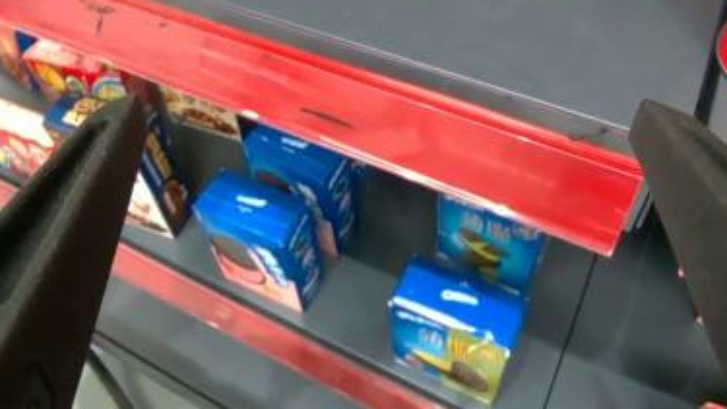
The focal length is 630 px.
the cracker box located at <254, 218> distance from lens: 0.570m
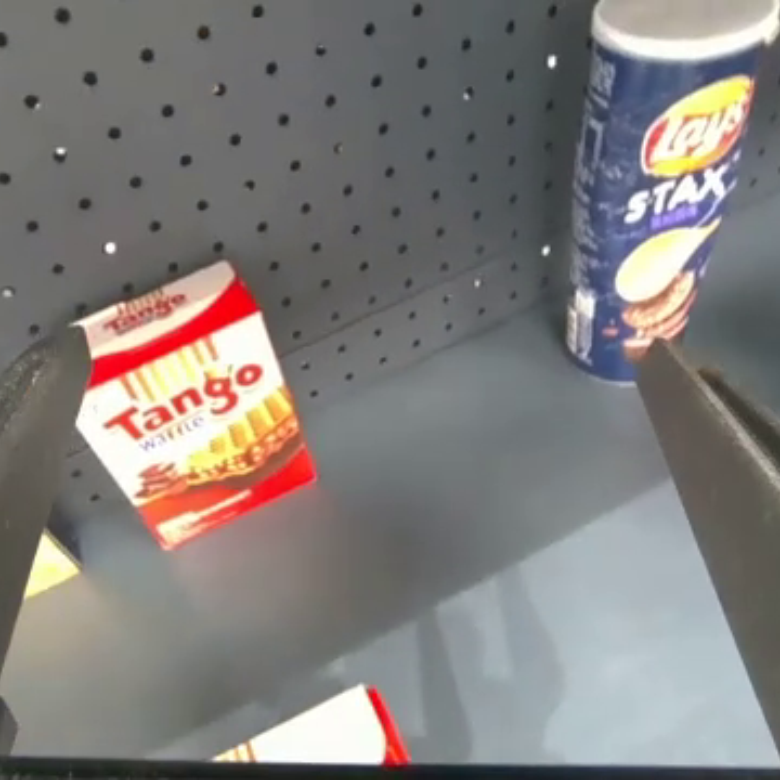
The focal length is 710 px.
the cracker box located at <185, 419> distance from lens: 0.355m
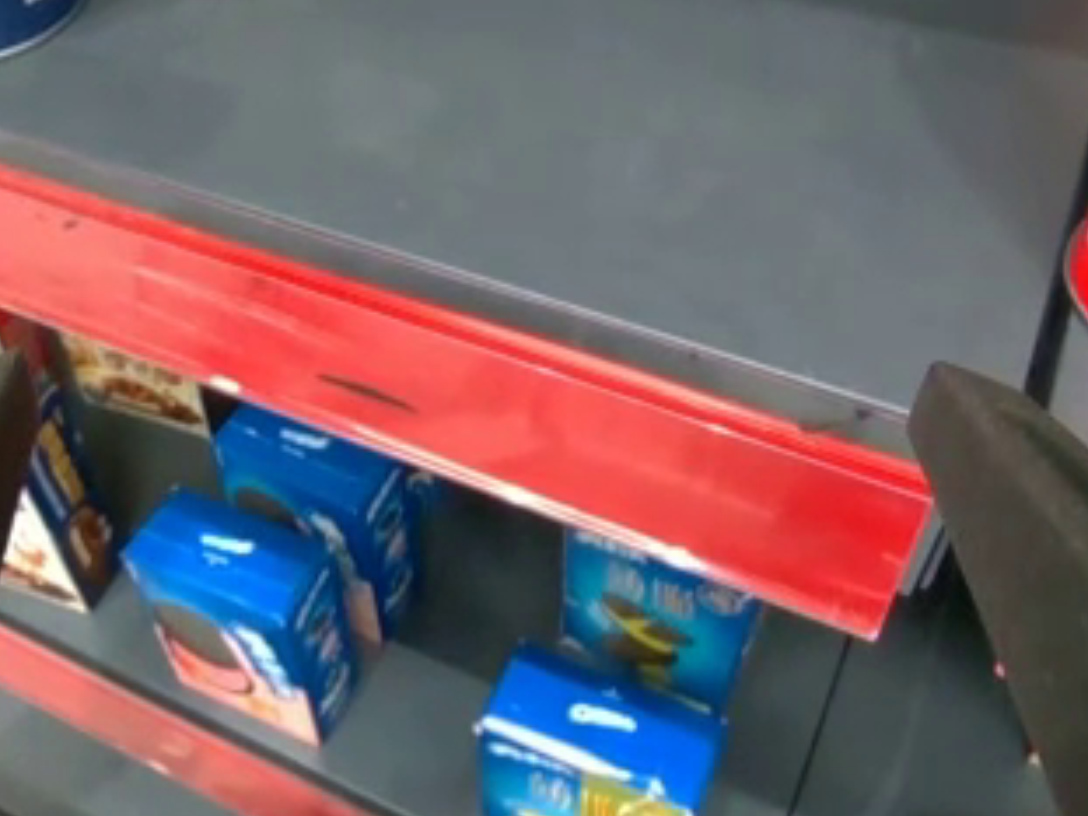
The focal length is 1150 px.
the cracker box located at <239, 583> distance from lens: 0.567m
